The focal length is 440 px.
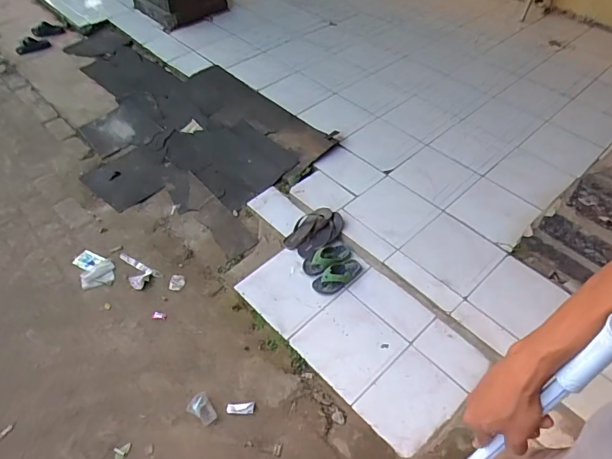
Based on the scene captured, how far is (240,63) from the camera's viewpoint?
8.014ft

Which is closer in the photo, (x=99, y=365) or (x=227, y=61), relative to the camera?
(x=99, y=365)

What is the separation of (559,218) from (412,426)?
0.871 metres

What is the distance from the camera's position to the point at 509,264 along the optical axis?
1614 mm

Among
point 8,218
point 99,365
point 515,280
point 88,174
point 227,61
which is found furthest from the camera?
point 227,61

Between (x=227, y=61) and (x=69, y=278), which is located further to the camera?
(x=227, y=61)

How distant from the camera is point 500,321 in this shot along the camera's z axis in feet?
4.792

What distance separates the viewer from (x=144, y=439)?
4.177 feet

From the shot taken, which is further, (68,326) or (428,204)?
(428,204)

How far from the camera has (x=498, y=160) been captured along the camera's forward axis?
77.17 inches

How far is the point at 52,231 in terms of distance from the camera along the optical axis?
5.755 feet

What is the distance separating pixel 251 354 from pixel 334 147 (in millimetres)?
1011

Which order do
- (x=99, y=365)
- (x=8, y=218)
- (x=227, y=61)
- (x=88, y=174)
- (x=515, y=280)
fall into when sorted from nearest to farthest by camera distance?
1. (x=99, y=365)
2. (x=515, y=280)
3. (x=8, y=218)
4. (x=88, y=174)
5. (x=227, y=61)

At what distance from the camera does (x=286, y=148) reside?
80.18 inches

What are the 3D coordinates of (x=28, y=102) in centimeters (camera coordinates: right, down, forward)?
(-147.5, -67.7, 233.5)

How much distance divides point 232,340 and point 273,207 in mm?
597

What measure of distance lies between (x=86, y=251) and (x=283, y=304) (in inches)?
31.45

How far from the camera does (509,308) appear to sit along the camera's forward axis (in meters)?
1.483

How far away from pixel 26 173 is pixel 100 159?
30.8 cm

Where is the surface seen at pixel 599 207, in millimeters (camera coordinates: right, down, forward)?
(962, -73, 1443)

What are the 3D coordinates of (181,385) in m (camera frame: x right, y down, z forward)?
(-0.389, 0.487, 1.375)

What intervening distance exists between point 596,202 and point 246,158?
1374 mm

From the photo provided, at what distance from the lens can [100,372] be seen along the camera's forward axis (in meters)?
1.389
